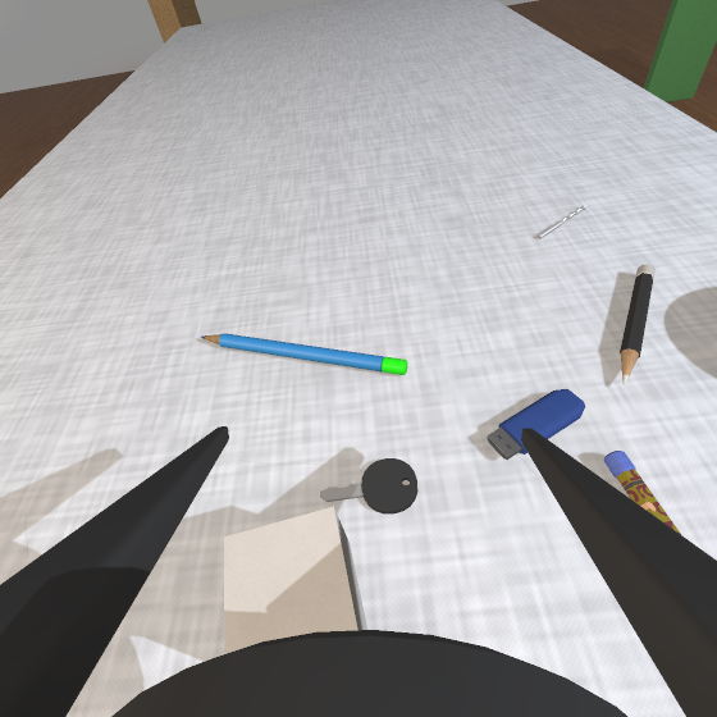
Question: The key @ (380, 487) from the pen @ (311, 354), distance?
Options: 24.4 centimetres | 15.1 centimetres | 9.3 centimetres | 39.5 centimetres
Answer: 9.3 centimetres

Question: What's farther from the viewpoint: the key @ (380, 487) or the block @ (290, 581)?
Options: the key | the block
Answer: the key

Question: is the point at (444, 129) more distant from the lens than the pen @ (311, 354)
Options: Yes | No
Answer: Yes

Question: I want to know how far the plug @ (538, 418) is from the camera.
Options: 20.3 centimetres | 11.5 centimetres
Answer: 20.3 centimetres

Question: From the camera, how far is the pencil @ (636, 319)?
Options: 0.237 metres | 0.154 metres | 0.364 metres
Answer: 0.237 metres

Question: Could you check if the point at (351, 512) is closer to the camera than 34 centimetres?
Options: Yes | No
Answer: Yes

